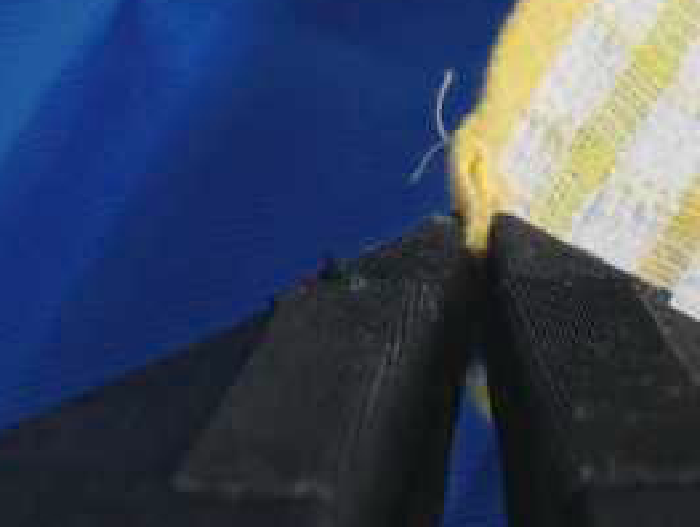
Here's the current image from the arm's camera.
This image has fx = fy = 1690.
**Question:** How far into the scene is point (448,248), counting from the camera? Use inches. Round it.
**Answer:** about 6 in

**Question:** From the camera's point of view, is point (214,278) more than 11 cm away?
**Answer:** yes

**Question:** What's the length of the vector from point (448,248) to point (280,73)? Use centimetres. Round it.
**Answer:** about 8 cm

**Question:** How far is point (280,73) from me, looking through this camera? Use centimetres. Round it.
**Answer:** about 22 cm

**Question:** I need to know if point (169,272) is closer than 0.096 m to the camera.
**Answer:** no

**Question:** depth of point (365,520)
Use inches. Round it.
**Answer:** about 4 in

